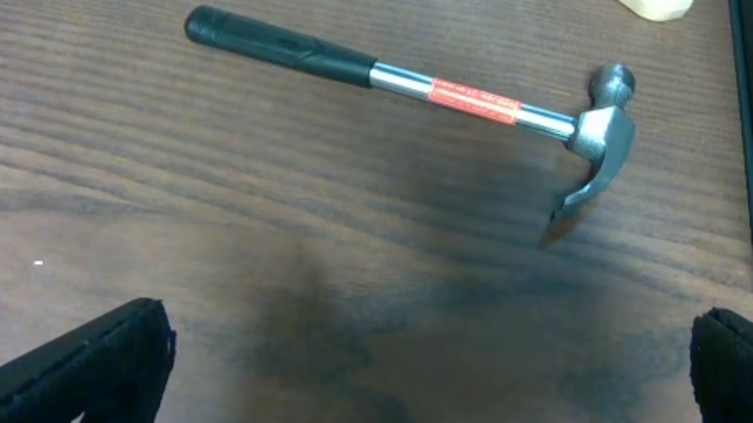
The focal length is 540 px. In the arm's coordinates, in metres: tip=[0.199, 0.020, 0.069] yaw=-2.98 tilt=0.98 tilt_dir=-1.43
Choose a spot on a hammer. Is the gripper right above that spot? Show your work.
Hammer: pixel (598, 134)
Spot straight below the gripper: (421, 385)
Error right in the picture: about 0.062 m
Error up in the picture: about 0.083 m
Picture right, in the arm's axes = (cos(yaw), sin(yaw)) = (cos(-2.98), sin(-2.98)) = (-0.987, -0.161)
Picture up, in the arm's axes = (-sin(yaw), cos(yaw)) = (0.161, -0.987)
Move = error right * picture right + error up * picture up = 0.062 * (-0.987, -0.161) + 0.083 * (0.161, -0.987) = (-0.048, -0.092) m
Target = tip + move = (0.199, 0.020) + (-0.048, -0.092) = (0.151, -0.072) m
Length of the move = sqrt((-0.048)^2 + (-0.092)^2) = 0.104 m
Lined up (within 0.02 m)? 0.104 >= 0.02, so no
